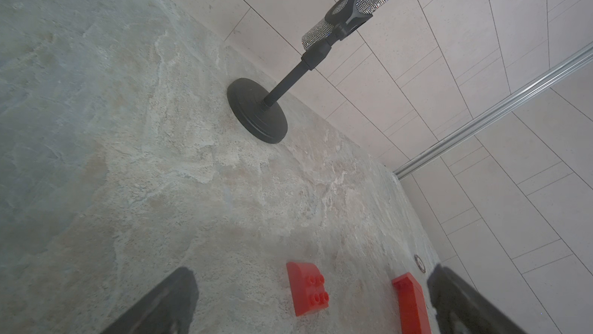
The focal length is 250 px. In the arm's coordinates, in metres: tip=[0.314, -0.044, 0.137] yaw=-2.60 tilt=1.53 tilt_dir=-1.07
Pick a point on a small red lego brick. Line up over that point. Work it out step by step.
Small red lego brick: pixel (311, 298)
Going straight down, the gripper lands: below the picture
Error right in the picture ≈ 0.106 m
Error up in the picture ≈ 0.073 m
Picture right, in the arm's axes = (cos(yaw), sin(yaw)) = (cos(-2.60), sin(-2.60)) = (-0.857, -0.516)
Picture up, in the arm's axes = (-sin(yaw), cos(yaw)) = (0.516, -0.857)
Move = error right * picture right + error up * picture up = 0.106 * (-0.857, -0.516) + 0.073 * (0.516, -0.857) = (-0.053, -0.117) m
New position = tip + move = (0.314, -0.044) + (-0.053, -0.117) = (0.261, -0.161) m
Distance to move = sqrt((-0.053)^2 + (-0.117)^2) = 0.128 m
Lined up before moving (within 0.02 m)? 0.128 >= 0.02, so no
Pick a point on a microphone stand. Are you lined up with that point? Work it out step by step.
Microphone stand: pixel (256, 108)
Going straight down, the gripper lands: below the picture
Error right in the picture ≈ -0.013 m
Error up in the picture ≈ 0.267 m
Picture right, in the arm's axes = (cos(yaw), sin(yaw)) = (cos(-2.60), sin(-2.60)) = (-0.857, -0.516)
Picture up, in the arm's axes = (-sin(yaw), cos(yaw)) = (0.516, -0.857)
Move = error right * picture right + error up * picture up = -0.013 * (-0.857, -0.516) + 0.267 * (0.516, -0.857) = (0.149, -0.222) m
New position = tip + move = (0.314, -0.044) + (0.149, -0.222) = (0.463, -0.266) m
Distance to move = sqrt(0.149^2 + (-0.222)^2) = 0.267 m
Lined up (within 0.02 m)? 0.267 >= 0.02, so no
